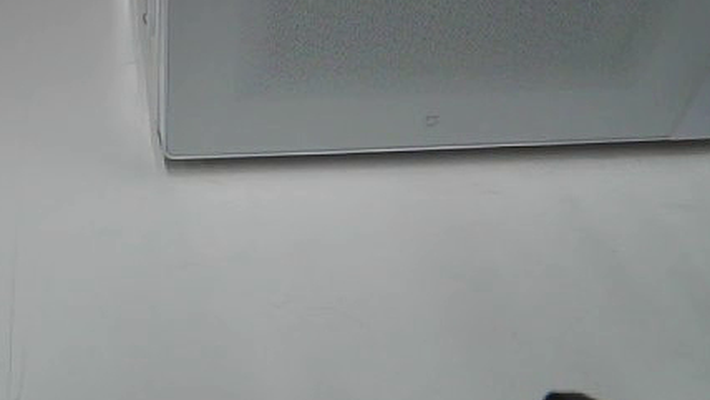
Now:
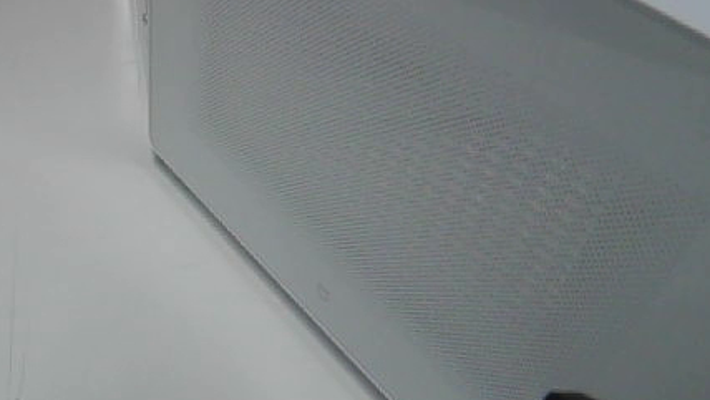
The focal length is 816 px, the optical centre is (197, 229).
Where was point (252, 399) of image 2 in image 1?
out of view
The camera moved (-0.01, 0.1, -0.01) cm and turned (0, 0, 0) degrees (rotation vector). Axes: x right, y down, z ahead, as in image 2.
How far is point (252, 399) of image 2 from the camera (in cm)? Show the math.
In image 1: out of view, so can't triangulate
Depth ≈ 43.9 cm
